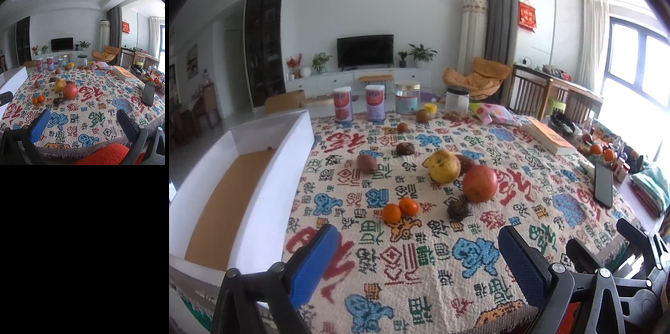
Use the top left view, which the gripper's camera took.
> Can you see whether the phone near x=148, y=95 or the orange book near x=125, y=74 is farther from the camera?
orange book
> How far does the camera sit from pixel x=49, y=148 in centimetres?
14.5
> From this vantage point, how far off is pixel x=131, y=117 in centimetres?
23.9
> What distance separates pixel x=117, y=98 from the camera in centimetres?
34.2
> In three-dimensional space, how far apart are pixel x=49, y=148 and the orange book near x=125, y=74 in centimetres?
60.0
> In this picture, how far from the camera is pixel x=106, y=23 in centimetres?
215.4
